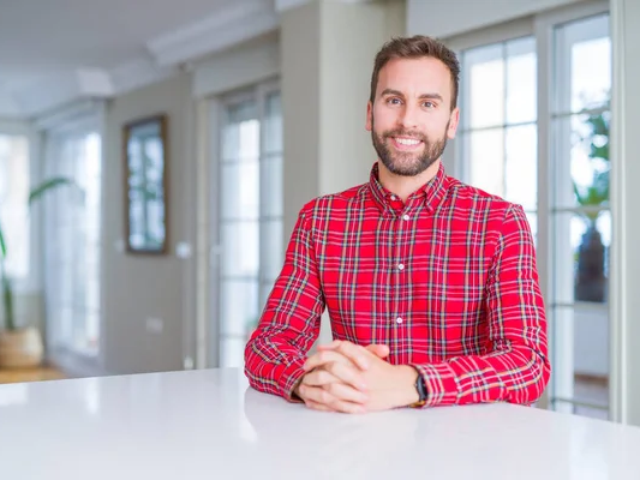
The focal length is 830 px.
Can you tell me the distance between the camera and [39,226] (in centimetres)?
908

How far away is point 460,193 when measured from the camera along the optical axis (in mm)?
1851

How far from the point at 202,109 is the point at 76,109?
2.38 meters

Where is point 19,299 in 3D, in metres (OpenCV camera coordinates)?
(-3.27, 0.65, 9.04)

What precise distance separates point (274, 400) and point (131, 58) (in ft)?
19.1

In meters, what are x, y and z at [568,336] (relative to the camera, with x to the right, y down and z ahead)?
(1.06, 0.41, 3.52)

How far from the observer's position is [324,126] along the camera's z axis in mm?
4414

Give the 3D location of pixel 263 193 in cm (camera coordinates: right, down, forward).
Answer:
(-37, -31, 550)

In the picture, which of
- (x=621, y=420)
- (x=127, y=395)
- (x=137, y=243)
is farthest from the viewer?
(x=137, y=243)

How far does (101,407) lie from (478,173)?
2.87m

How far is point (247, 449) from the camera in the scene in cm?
112

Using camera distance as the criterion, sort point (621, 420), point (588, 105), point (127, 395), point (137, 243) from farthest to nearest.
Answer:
point (137, 243) > point (588, 105) > point (621, 420) > point (127, 395)

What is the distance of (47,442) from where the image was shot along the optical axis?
1.18m

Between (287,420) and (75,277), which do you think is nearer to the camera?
(287,420)

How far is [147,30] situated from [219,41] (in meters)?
0.69

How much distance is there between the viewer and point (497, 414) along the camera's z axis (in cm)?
135

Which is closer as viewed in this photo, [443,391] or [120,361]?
[443,391]

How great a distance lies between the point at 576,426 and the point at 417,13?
125 inches

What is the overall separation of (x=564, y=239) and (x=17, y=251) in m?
7.01

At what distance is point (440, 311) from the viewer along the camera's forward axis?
179 cm

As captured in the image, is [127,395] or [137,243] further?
[137,243]

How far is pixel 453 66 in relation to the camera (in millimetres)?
1841

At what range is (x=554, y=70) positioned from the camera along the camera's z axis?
3532mm
